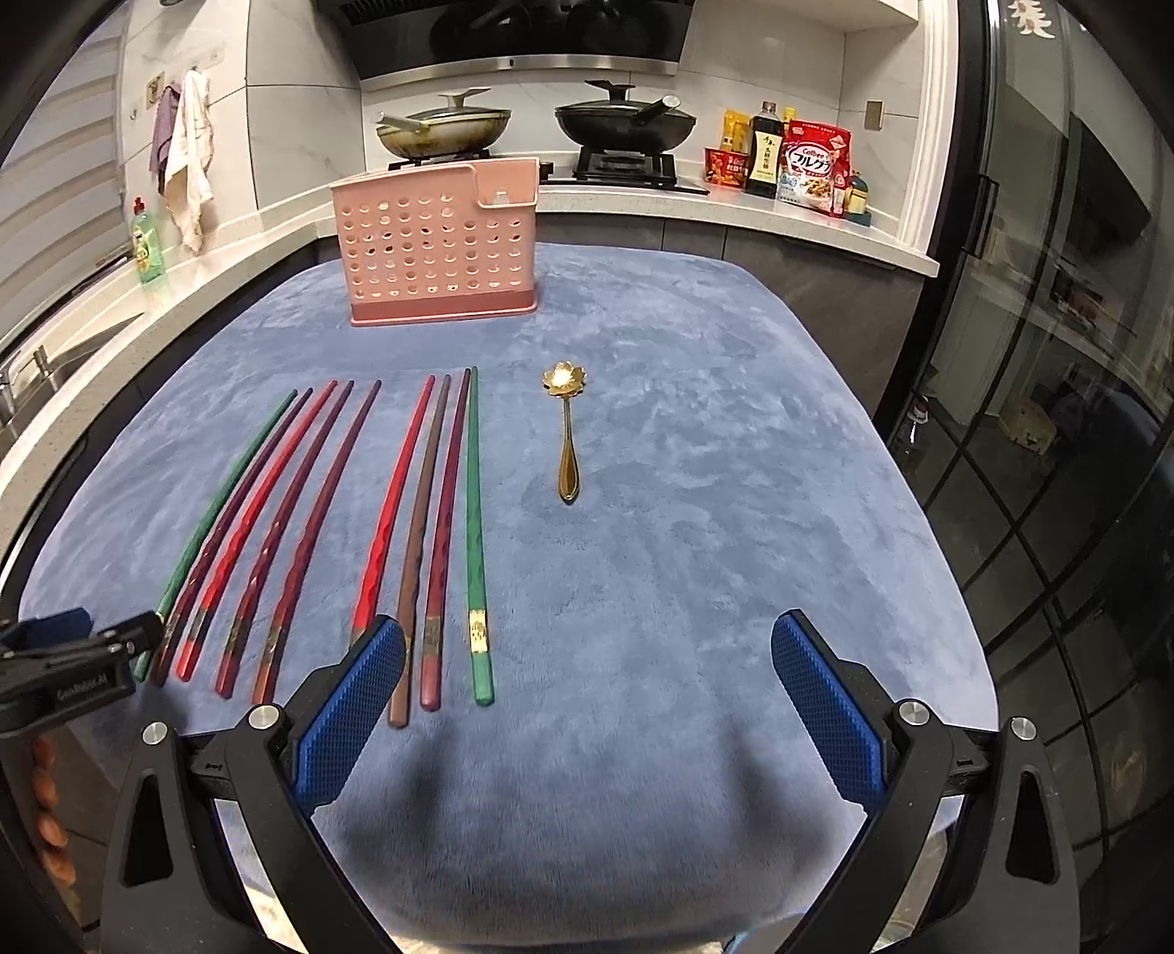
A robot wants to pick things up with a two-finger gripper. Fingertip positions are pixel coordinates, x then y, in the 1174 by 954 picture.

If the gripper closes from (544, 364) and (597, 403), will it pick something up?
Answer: Yes

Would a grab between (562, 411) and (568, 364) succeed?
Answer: Yes

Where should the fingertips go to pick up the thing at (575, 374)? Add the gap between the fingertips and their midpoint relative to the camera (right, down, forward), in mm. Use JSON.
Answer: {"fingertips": [[521, 400], [609, 371]], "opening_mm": 71, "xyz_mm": [-15, -73, 302]}

